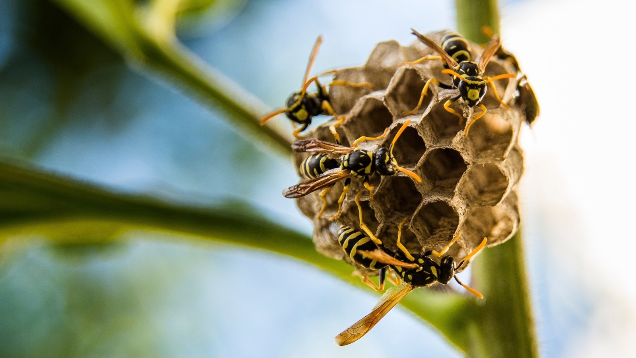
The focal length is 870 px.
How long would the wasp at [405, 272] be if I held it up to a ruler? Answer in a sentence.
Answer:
In real life, the wasp at [405, 272] is about 0.8in long.
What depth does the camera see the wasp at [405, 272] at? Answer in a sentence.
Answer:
From where the picture was taken, the wasp at [405, 272] is about 3.8in away.
